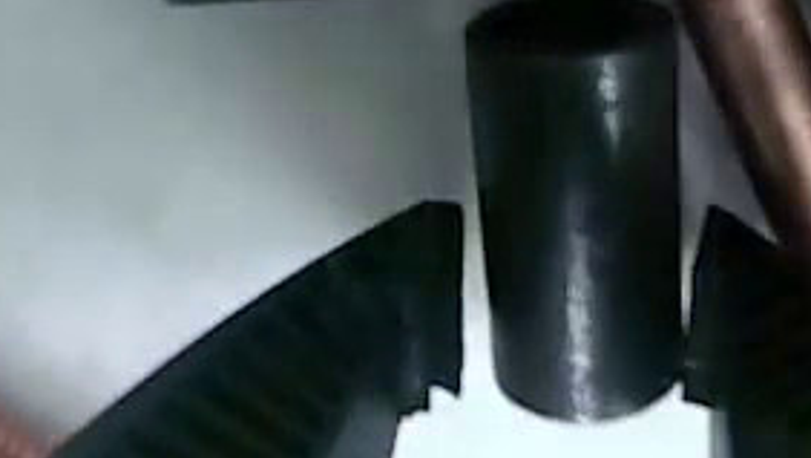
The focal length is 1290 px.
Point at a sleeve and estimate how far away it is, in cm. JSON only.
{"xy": [576, 197], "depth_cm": 10.5}
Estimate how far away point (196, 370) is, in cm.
10.4
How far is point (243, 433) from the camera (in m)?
0.10
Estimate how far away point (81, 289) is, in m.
0.12
